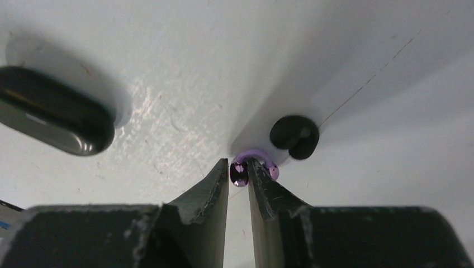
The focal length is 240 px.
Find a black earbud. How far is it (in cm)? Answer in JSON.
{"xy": [294, 136], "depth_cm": 12.0}
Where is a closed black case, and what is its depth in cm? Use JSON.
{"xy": [52, 111], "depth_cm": 12.1}
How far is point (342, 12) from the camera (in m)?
0.089
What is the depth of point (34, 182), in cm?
22.0
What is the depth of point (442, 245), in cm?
3.1
